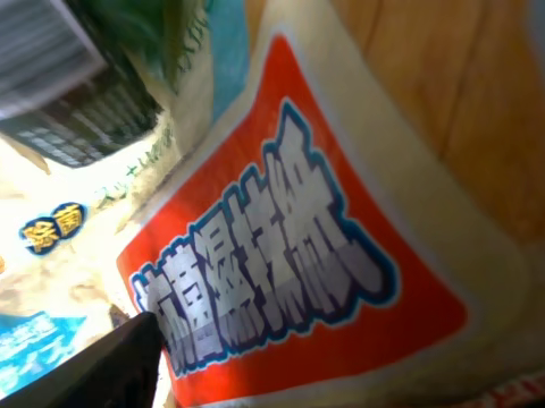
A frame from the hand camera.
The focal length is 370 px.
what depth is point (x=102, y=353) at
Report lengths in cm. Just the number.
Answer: 7.1
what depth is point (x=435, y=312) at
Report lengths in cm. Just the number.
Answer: 5.3
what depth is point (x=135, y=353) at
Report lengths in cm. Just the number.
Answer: 8.1
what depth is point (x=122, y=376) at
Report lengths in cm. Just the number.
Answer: 7.5
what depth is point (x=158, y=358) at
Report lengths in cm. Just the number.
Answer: 9.5
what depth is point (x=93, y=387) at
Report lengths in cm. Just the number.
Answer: 6.5
